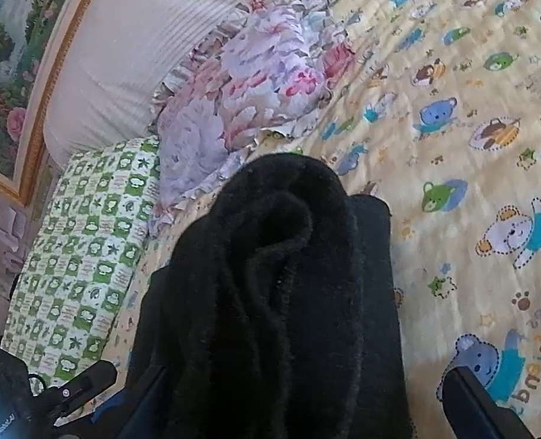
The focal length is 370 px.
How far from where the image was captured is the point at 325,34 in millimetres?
454

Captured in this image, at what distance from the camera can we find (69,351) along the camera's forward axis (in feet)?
1.783

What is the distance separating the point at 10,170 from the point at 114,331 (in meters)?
1.270

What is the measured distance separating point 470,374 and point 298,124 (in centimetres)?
37.9

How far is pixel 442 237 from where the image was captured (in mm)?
158

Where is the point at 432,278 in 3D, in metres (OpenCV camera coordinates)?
(0.072, 0.025, 0.149)

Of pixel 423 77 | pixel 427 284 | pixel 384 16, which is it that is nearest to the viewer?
pixel 427 284

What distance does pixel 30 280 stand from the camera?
66.8cm

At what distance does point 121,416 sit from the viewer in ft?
0.237

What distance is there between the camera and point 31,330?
0.590 meters

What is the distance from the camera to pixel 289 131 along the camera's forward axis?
0.437 meters

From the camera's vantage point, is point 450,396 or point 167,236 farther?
point 167,236

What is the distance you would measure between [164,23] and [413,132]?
555 millimetres

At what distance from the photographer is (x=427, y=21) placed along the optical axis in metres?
0.300

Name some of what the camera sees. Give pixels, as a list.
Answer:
- pants [276, 327]

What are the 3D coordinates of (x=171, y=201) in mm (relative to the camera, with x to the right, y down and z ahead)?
(-174, -34, 627)

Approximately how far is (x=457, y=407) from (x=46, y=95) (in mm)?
1308

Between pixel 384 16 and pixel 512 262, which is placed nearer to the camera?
pixel 512 262
